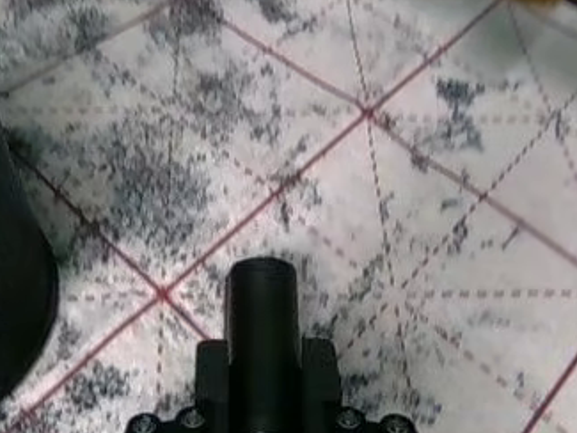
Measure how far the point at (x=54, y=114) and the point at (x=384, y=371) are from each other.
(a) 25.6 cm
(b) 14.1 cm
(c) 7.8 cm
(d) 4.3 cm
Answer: b
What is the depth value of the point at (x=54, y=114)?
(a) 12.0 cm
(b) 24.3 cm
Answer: b
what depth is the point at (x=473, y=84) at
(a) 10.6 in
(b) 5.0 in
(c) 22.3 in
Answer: a
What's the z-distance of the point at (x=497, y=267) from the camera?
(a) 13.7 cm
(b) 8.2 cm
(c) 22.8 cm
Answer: c
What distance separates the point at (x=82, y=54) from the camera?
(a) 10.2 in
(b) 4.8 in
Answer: a
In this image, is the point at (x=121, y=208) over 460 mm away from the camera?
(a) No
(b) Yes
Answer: a
